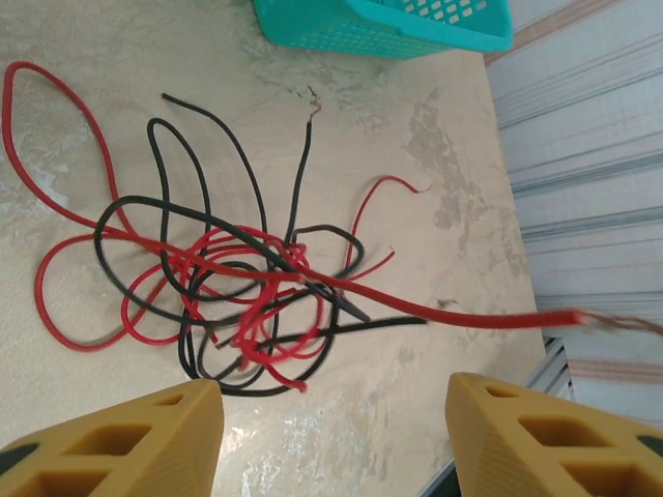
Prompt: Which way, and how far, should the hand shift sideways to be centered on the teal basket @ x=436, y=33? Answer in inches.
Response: Right by 3.0 in

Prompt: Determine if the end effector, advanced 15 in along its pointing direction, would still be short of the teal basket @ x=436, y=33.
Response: No

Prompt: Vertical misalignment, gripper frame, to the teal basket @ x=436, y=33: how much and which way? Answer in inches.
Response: Up by 3.3 in

